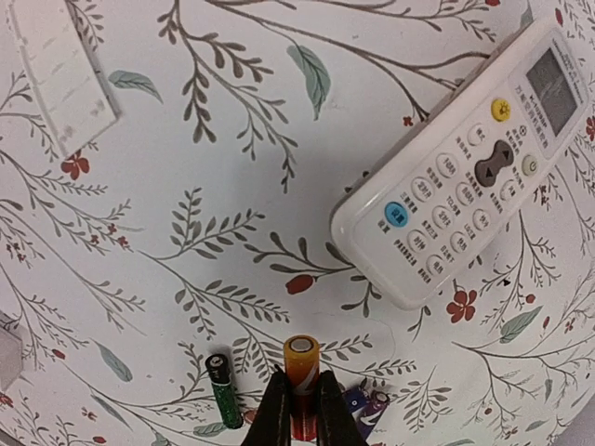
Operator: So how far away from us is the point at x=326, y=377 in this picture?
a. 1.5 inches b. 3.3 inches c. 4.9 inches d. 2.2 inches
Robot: b.
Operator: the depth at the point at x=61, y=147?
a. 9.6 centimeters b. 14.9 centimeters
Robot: a.
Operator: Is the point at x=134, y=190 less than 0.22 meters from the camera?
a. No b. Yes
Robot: b.
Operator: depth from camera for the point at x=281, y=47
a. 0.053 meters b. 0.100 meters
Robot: b.
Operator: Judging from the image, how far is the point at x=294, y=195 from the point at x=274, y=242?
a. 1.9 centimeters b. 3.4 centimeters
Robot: a.
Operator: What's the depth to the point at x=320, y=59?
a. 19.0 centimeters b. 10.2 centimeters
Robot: b.
